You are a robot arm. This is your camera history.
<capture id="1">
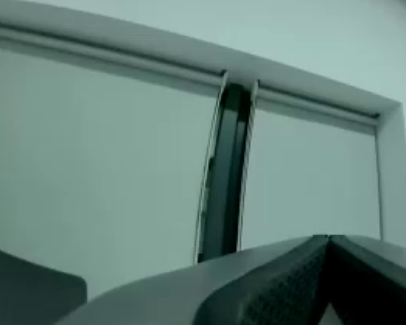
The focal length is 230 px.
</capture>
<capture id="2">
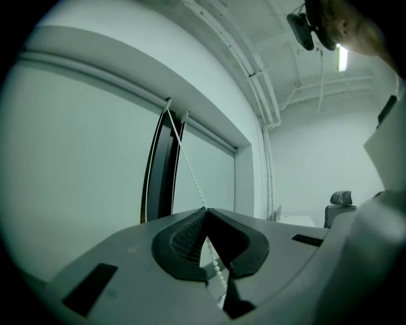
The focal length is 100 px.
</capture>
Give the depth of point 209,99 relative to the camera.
498 millimetres.
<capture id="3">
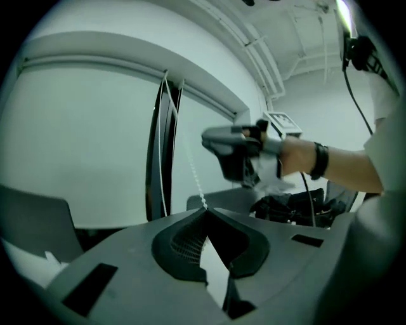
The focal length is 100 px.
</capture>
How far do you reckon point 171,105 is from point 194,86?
251 millimetres.
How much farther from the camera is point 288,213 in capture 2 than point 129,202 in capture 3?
910 millimetres.
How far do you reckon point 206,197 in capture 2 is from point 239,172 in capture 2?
506 millimetres.
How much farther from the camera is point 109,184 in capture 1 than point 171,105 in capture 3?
275 millimetres.
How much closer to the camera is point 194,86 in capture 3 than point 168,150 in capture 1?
298 millimetres.
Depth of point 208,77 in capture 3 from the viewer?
573 millimetres.
